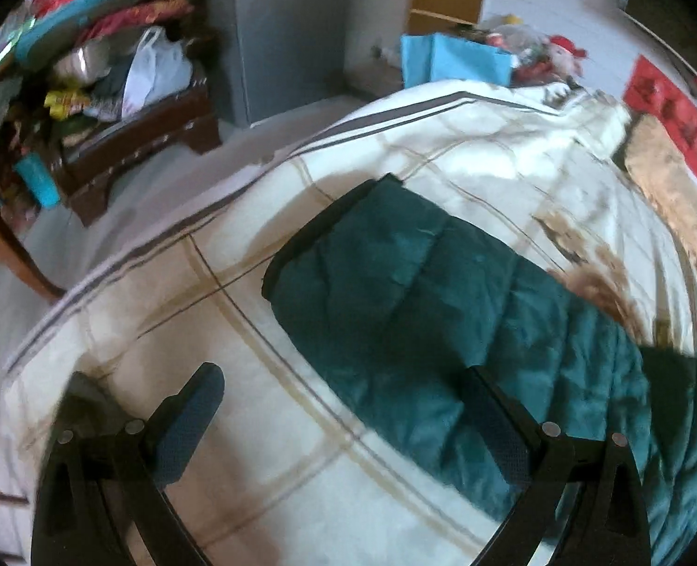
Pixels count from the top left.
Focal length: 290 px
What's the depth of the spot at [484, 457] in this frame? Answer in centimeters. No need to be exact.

9 cm

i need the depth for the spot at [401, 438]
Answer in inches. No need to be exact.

4 in

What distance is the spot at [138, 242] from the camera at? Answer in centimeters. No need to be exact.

15 cm

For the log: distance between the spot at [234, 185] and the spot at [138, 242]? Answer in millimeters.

77 mm

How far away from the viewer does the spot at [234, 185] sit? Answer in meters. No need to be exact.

0.18 m

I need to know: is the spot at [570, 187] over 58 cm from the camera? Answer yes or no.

no

